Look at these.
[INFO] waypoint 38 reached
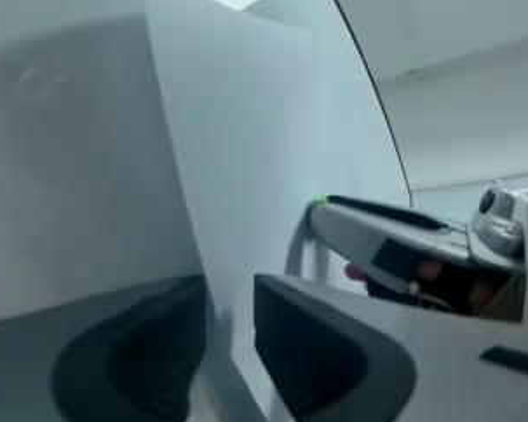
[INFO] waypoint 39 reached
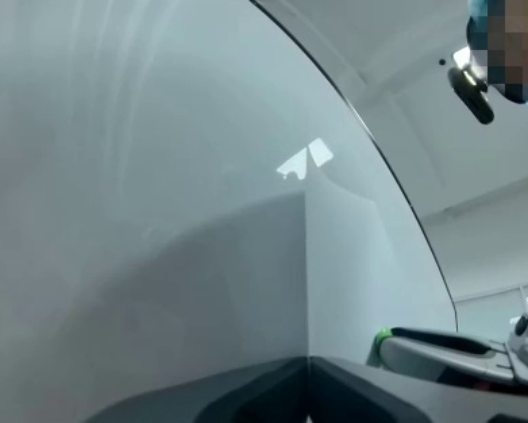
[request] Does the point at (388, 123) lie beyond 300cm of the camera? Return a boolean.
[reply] False
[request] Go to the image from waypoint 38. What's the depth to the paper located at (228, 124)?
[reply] 13.4cm
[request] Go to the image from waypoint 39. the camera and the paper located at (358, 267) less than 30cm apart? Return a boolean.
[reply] True
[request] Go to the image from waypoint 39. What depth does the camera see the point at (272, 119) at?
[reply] 18.5cm
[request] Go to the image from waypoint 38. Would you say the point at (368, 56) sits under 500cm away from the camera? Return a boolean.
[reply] True
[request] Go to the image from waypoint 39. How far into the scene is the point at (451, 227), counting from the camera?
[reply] 193.6cm
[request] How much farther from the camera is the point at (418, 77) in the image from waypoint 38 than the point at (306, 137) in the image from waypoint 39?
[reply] 203.3cm
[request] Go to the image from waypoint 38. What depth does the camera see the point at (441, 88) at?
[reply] 222.7cm
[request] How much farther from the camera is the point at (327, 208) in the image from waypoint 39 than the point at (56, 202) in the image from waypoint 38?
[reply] 9.9cm
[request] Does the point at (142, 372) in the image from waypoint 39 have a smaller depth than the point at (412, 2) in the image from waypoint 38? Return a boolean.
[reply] True
